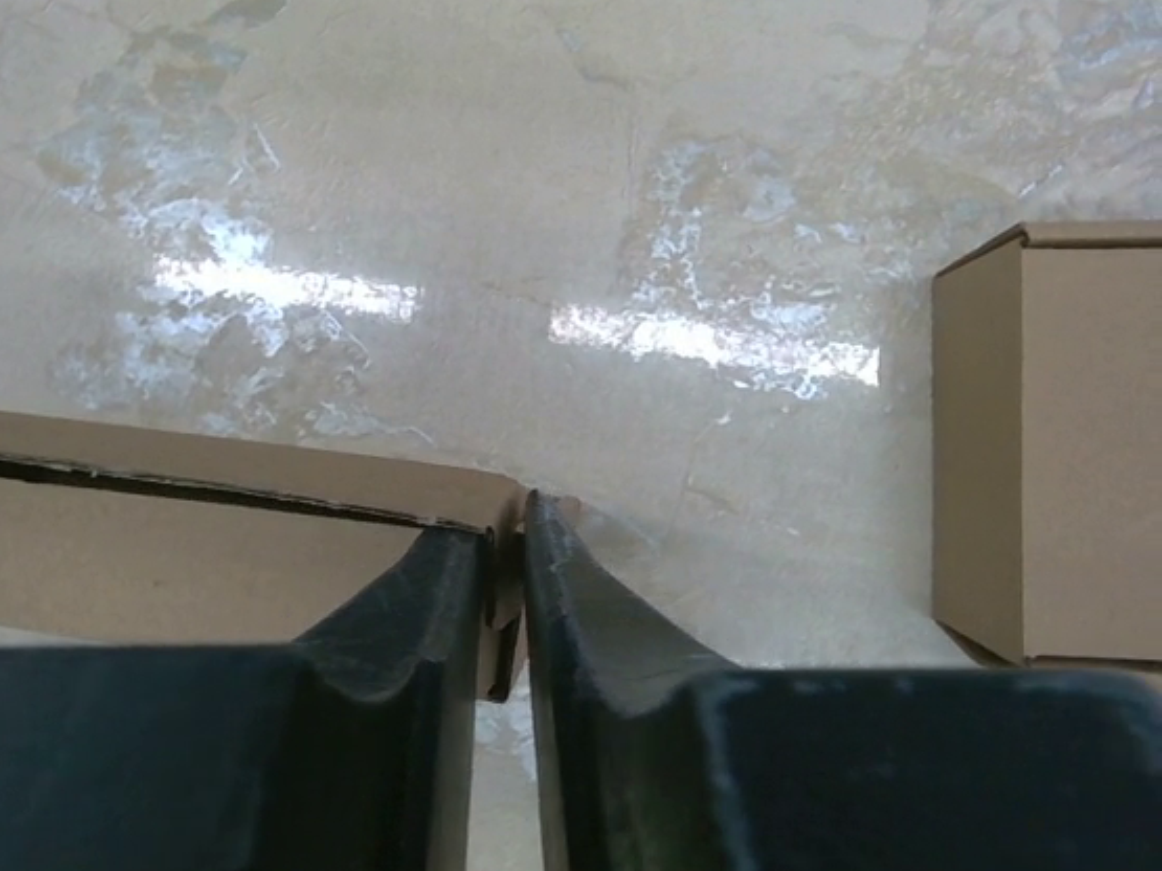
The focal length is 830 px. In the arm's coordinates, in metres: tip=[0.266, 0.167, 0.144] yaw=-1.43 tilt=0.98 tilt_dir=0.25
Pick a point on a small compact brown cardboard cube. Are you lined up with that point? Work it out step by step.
Small compact brown cardboard cube: pixel (1047, 317)
Going straight down, the gripper lands at: (570, 500)
Gap right in the image ~ 0.125 m
Gap up in the image ~ 0.046 m
Image right, in the arm's axes = (cos(yaw), sin(yaw)) = (cos(-1.43), sin(-1.43)) = (0.140, -0.990)
Image up, in the arm's axes = (-sin(yaw), cos(yaw)) = (0.990, 0.140)
Move = gap right * image right + gap up * image up = 0.125 * (0.140, -0.990) + 0.046 * (0.990, 0.140) = (0.063, -0.117) m
New position = tip + move = (0.266, 0.167) + (0.063, -0.117) = (0.329, 0.050) m
Length of the move = sqrt(0.063**2 + (-0.117)**2) = 0.133 m
Lined up (within 0.02 m)? 0.133 >= 0.02, so no
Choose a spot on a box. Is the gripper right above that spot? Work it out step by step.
Box: pixel (84, 530)
Going straight down, the gripper lands at: (570, 500)
Gap right in the image ~ -0.082 m
Gap up in the image ~ -0.004 m
Image right, in the arm's axes = (cos(yaw), sin(yaw)) = (cos(-1.43), sin(-1.43)) = (0.140, -0.990)
Image up, in the arm's axes = (-sin(yaw), cos(yaw)) = (0.990, 0.140)
Move = gap right * image right + gap up * image up = -0.082 * (0.140, -0.990) + (-0.004) * (0.990, 0.140) = (-0.015, 0.081) m
New position = tip + move = (0.266, 0.167) + (-0.015, 0.081) = (0.251, 0.248) m
Length of the move = sqrt((-0.015)**2 + 0.081**2) = 0.082 m
Lined up (within 0.02 m)? 0.082 >= 0.02, so no
